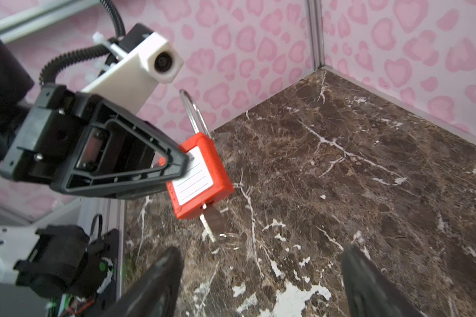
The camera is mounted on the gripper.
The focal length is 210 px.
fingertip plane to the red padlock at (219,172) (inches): 2.3
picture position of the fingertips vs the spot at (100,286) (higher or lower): higher
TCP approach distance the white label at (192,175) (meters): 0.061
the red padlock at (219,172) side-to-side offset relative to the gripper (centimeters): left: 2.6
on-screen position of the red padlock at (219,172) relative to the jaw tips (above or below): above
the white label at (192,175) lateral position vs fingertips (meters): left: 0.046
